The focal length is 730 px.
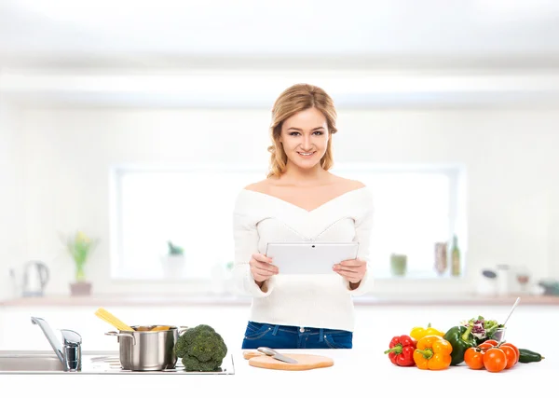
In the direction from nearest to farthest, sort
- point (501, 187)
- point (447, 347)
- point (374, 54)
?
point (447, 347) < point (374, 54) < point (501, 187)

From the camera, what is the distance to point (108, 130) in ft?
18.4

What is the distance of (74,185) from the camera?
564 centimetres

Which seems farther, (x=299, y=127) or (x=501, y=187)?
(x=501, y=187)

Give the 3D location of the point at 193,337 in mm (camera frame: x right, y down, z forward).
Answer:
(-247, 397, 2104)

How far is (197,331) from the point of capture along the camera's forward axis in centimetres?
212

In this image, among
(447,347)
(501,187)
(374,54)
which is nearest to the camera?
(447,347)

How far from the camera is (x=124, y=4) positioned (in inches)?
149

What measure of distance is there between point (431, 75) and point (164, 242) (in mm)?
2470

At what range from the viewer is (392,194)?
6000mm

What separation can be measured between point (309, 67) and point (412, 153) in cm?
114

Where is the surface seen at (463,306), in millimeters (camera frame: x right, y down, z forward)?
(1241, 723, 4957)

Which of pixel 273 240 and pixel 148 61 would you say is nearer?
pixel 273 240

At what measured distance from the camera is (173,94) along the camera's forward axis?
508cm

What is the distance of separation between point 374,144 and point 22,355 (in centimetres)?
364

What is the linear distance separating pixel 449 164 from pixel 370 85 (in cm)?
110

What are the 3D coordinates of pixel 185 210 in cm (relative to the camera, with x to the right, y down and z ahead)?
(-76, 9, 595)

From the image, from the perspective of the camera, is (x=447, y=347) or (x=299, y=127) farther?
(x=299, y=127)

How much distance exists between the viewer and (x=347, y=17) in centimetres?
402

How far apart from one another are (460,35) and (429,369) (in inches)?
109

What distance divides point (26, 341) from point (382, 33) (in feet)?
10.1

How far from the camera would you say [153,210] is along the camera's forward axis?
5949 mm

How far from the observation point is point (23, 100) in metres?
5.34
